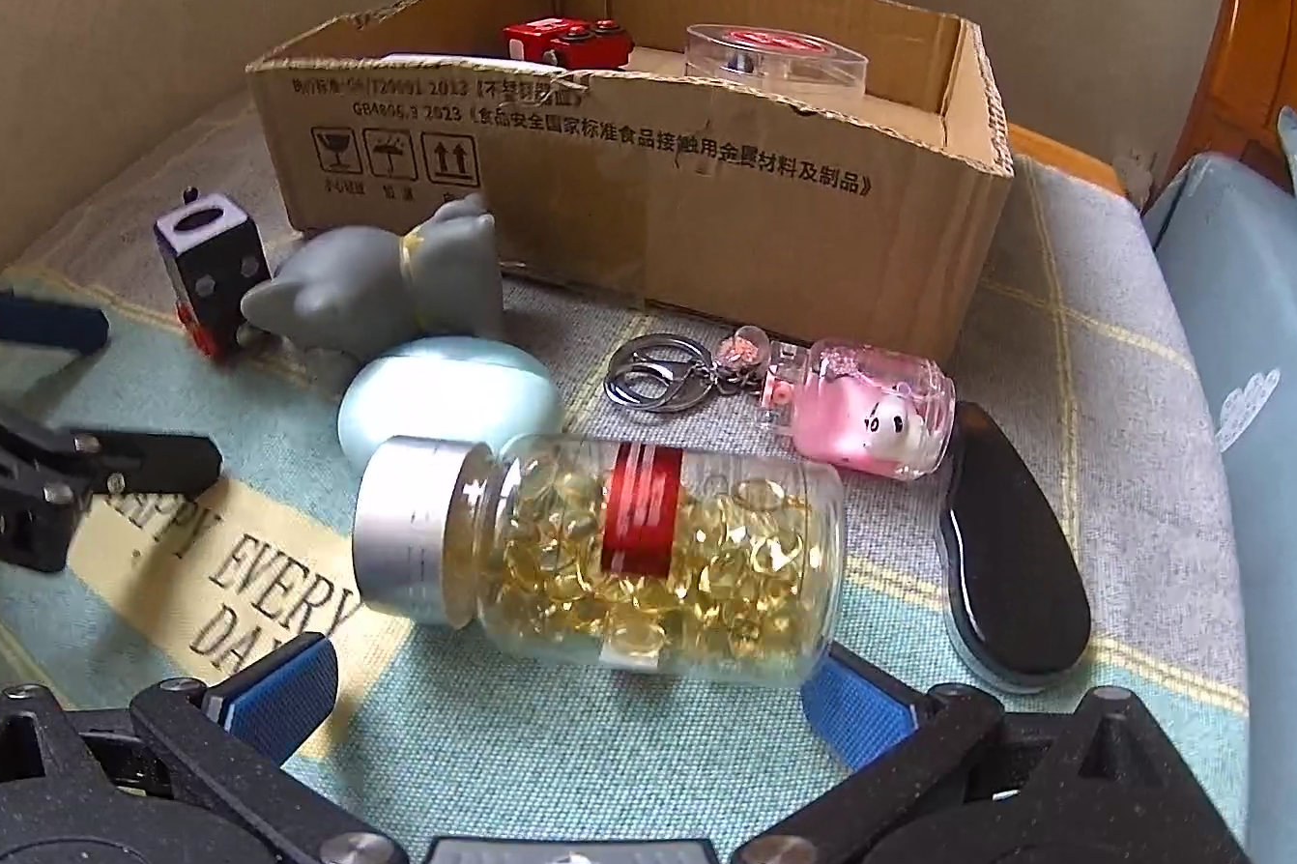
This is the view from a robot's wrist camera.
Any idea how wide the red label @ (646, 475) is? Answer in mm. 13 mm
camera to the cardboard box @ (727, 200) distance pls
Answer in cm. 18.7 cm
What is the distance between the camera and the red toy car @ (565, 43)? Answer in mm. 303 mm
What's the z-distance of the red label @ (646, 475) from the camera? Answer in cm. 13.6 cm
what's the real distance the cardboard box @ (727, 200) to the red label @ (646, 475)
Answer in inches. 3.8 in
